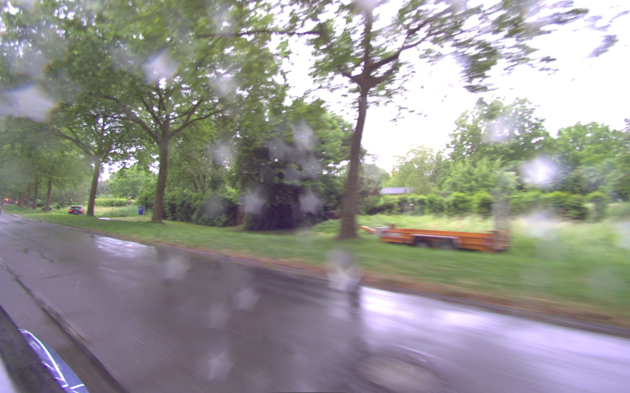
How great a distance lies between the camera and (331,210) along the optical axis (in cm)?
2899

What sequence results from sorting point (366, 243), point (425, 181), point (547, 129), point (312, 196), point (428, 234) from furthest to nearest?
point (547, 129) > point (425, 181) > point (312, 196) > point (428, 234) > point (366, 243)

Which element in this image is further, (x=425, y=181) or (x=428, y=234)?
(x=425, y=181)

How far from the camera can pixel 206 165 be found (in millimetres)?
33600

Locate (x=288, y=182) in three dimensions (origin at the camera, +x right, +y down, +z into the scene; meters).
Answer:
(-1.32, -0.76, 20.04)

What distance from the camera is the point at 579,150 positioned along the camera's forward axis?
52.0m

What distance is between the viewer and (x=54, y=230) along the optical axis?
17.8 m

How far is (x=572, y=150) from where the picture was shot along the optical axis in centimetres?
5098

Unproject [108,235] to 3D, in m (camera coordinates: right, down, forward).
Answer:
(-8.68, 1.70, 14.10)

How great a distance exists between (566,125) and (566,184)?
58.6ft

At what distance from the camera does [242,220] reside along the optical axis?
30858mm

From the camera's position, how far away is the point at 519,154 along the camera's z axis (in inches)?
1964

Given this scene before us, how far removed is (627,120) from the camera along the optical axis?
28.1 metres

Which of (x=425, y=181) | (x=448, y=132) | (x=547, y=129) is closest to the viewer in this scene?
(x=425, y=181)

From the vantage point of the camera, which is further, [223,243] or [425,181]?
[425,181]

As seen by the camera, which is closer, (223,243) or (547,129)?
(223,243)

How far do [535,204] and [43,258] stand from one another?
25.8 meters

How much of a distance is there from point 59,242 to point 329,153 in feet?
51.1

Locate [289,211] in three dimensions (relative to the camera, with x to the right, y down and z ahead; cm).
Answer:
(-156, 114, 2461)

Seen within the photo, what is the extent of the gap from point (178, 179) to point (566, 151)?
62.0 meters

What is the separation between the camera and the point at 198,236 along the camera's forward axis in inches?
432

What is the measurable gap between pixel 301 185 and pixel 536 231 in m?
12.7

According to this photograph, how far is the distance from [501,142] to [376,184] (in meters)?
32.4
